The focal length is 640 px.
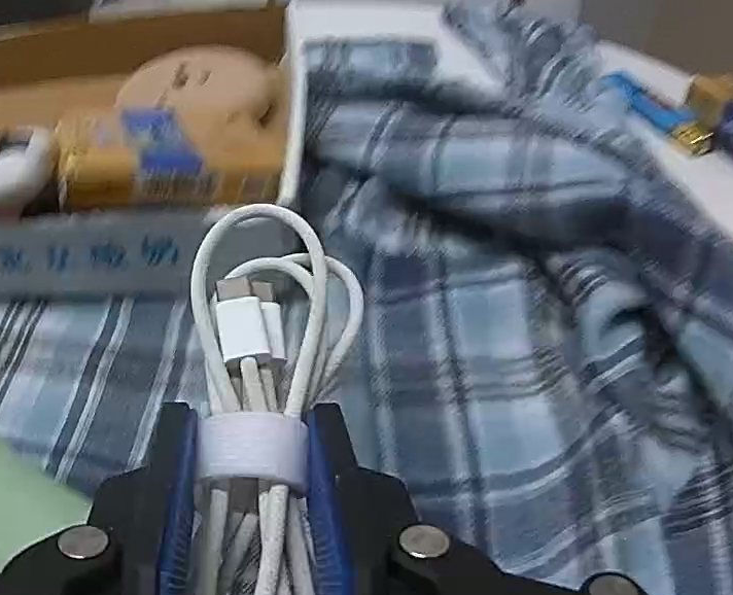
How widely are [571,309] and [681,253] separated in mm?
42

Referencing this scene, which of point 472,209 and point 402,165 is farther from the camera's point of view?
point 402,165

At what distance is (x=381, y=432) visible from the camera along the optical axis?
18.3 cm

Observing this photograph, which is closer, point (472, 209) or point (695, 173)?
point (472, 209)

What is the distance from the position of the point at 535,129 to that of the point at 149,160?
14.7cm

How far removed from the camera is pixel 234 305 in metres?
0.130

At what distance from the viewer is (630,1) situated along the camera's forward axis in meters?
0.901

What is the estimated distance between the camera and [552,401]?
0.630 ft

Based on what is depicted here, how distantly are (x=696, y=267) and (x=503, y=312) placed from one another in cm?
6.8

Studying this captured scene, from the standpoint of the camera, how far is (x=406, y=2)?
4.294 ft

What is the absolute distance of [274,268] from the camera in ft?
0.469

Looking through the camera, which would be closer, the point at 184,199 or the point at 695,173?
the point at 184,199

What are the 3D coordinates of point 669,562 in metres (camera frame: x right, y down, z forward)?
(0.087, 0.072, 0.150)

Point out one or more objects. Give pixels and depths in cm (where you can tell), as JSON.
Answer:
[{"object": "open cardboard box", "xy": [3, 258], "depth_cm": 19.9}, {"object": "coiled white cable", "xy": [270, 355]}, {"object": "blue plaid shirt", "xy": [553, 355], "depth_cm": 20.4}]

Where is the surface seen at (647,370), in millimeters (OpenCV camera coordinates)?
(87, 23, 181)

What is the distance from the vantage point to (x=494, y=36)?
0.381 metres

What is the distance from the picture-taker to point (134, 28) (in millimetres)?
316
